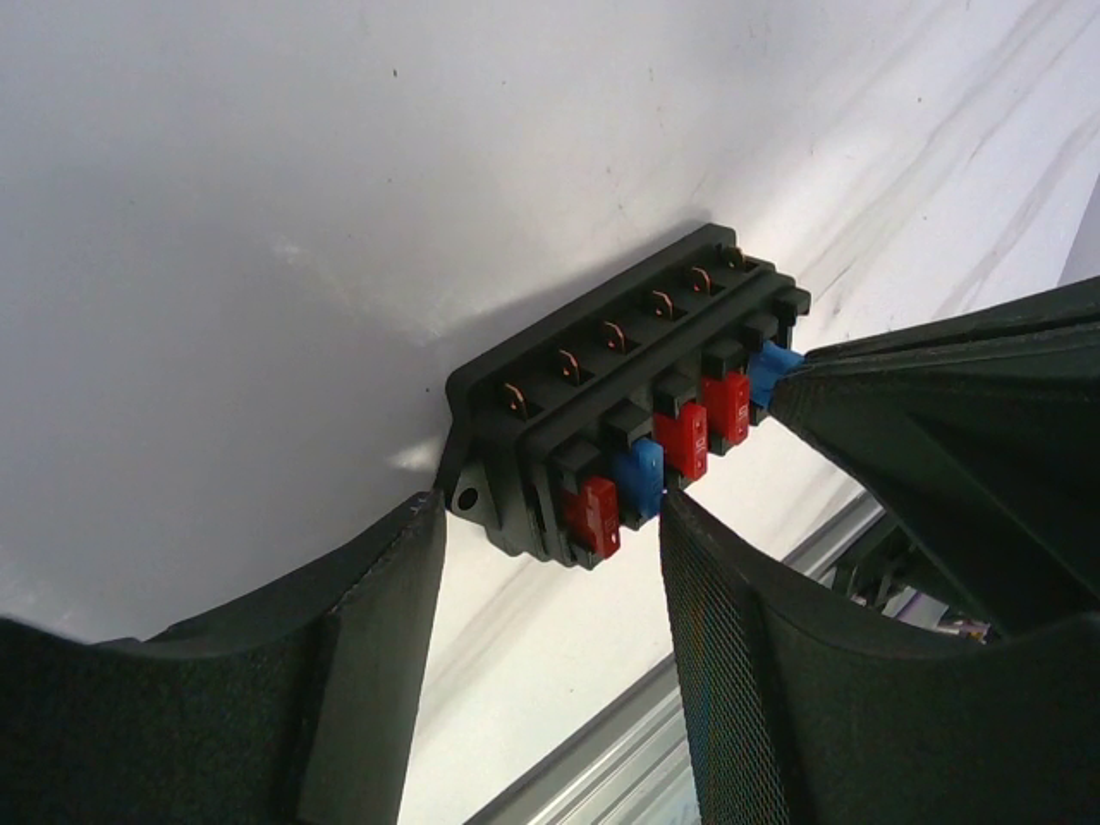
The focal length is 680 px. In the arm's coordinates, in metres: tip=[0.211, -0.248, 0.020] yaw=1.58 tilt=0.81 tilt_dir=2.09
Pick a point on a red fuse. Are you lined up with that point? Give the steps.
Red fuse: pixel (681, 437)
Where the gripper would land if lowered vertically: (521, 496)
Gap right in the image: about 0.030 m
Gap up in the image: about 0.011 m
Image right, in the arm's axes = (cos(yaw), sin(yaw)) = (cos(1.58), sin(1.58)) = (-0.009, 1.000)
Image up, in the arm's axes = (-sin(yaw), cos(yaw)) = (-1.000, -0.009)
Move = gap right * image right + gap up * image up = 0.030 * (-0.009, 1.000) + 0.011 * (-1.000, -0.009) = (-0.011, 0.030) m
Target = tip + move = (0.211, -0.248) + (-0.011, 0.030) = (0.200, -0.218) m
Distance to move = sqrt((-0.011)^2 + 0.030^2) = 0.032 m
Lined up (within 0.02 m)? 0.032 >= 0.02, so no
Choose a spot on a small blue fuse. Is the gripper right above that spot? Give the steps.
Small blue fuse: pixel (640, 468)
Where the gripper would land if lowered vertically: (521, 496)
Gap right in the image: about 0.015 m
Gap up in the image: about 0.011 m
Image right, in the arm's axes = (cos(yaw), sin(yaw)) = (cos(1.58), sin(1.58)) = (-0.009, 1.000)
Image up, in the arm's axes = (-sin(yaw), cos(yaw)) = (-1.000, -0.009)
Move = gap right * image right + gap up * image up = 0.015 * (-0.009, 1.000) + 0.011 * (-1.000, -0.009) = (-0.011, 0.015) m
Target = tip + move = (0.211, -0.248) + (-0.011, 0.015) = (0.200, -0.233) m
Distance to move = sqrt((-0.011)^2 + 0.015^2) = 0.019 m
Lined up (within 0.02 m)? 0.019 < 0.02, so yes
